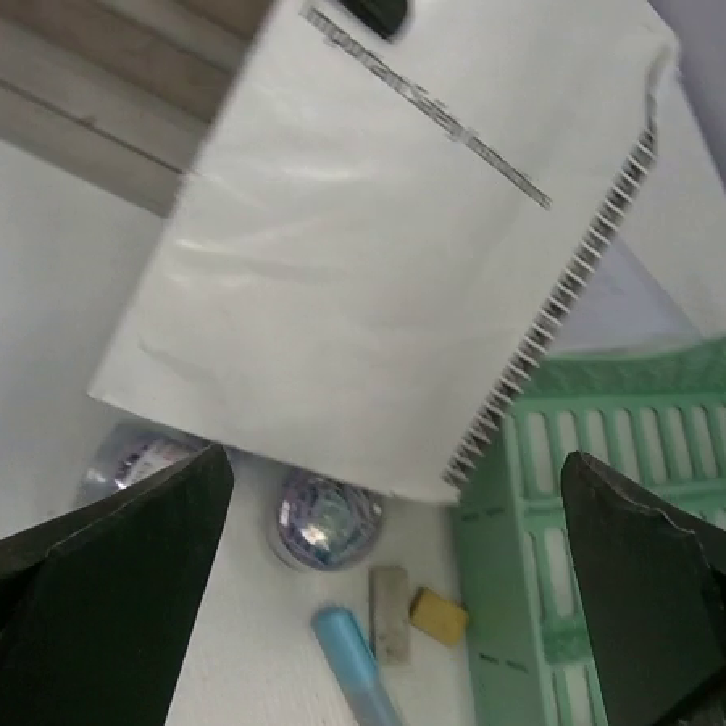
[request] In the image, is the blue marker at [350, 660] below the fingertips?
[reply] yes
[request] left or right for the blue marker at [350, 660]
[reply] left
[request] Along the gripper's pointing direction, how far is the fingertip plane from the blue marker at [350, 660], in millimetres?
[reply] ~24 mm
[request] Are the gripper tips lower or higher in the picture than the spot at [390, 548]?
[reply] higher
